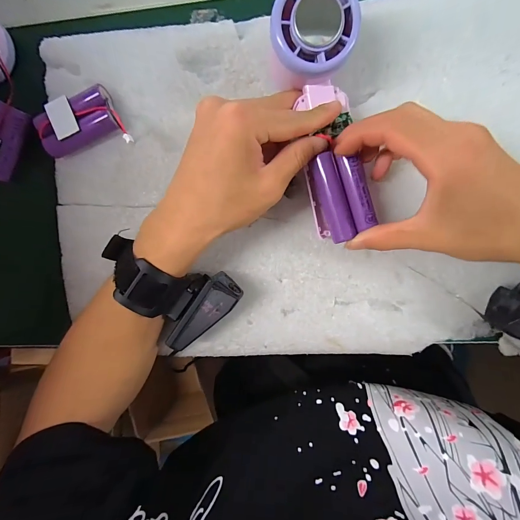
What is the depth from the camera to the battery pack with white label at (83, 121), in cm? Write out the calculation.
Edges: (40, 139), (117, 112)
Actual span across the view ≈ 6.9 cm
Span in the image = √((117 - 40)² + (139 - 112)²) = 82 px
Focal length ≈ 290 px
Depth = focal length · actual span / span in the image = 290 · 6.9 / 82 = 24.4 cm
